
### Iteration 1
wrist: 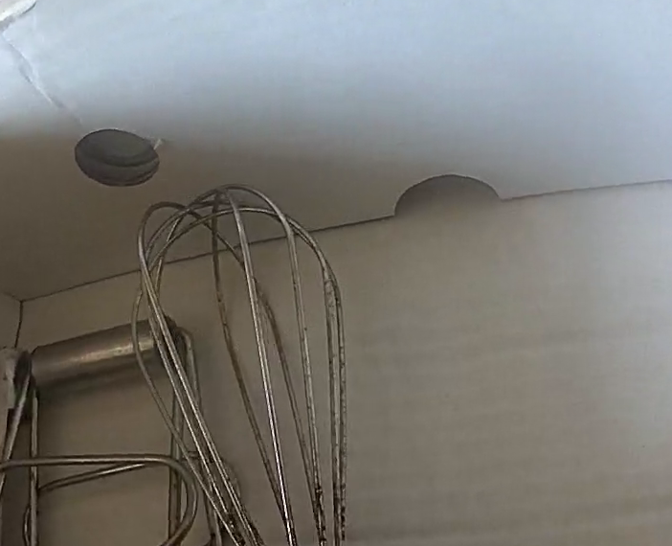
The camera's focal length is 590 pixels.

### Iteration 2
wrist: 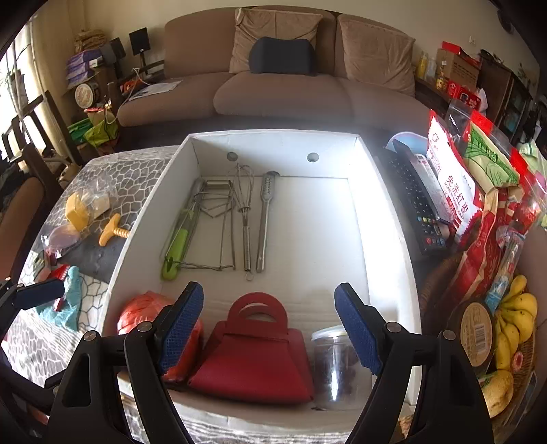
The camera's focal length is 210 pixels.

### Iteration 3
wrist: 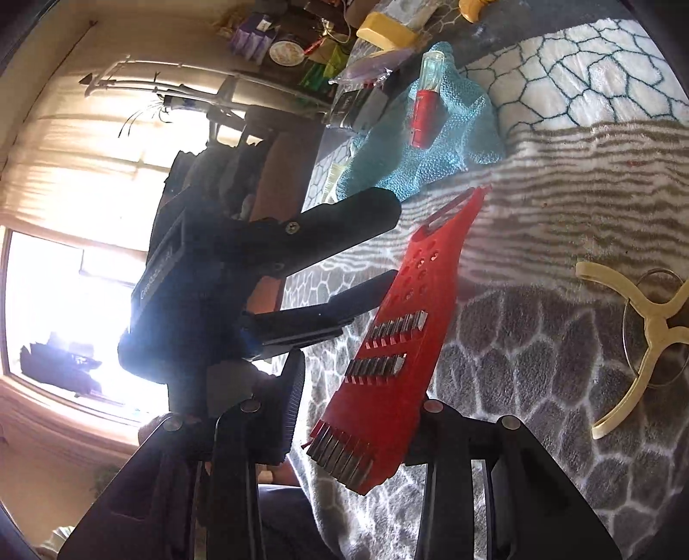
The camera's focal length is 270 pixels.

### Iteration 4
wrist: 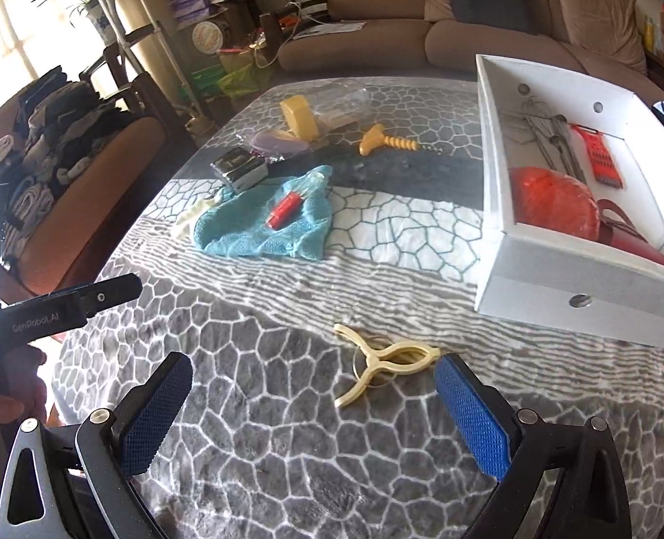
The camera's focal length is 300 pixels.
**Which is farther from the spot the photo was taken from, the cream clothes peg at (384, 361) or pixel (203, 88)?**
Pixel (203, 88).

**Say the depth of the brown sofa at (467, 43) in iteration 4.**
70.7 centimetres.

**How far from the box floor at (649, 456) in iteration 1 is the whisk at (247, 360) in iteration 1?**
10.7 centimetres.

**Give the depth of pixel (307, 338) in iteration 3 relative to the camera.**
16.9 centimetres.

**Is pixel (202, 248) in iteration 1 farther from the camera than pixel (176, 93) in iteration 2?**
No.

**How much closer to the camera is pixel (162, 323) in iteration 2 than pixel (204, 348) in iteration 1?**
9.0 centimetres.

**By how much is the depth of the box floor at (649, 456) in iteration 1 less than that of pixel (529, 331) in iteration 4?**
8.2 centimetres.

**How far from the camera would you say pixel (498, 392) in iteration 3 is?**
9.9 centimetres.

